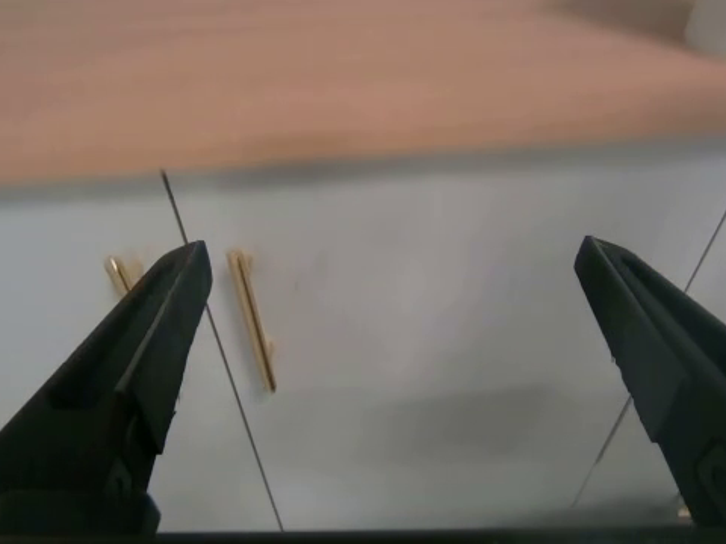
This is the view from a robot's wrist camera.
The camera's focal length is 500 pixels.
**Estimate the camera's range to point column 558, row 277. In cm, please.**
39.5 cm

**From where the camera is, is point column 356, row 102 the more distant one compared to point column 446, row 289? Answer yes or no.**
no

**Give me the depth of point column 262, row 228. In cm, please.**
33.0 cm

**Could you work out the distance between point column 446, row 289 and point column 341, row 283? In cm, please.**
8.5 cm

**What is the depth value of point column 341, row 283? In cm, please.**
37.4 cm

**Compute the depth of point column 37, row 334 in camera coordinates. In cm, please.**
37.9 cm

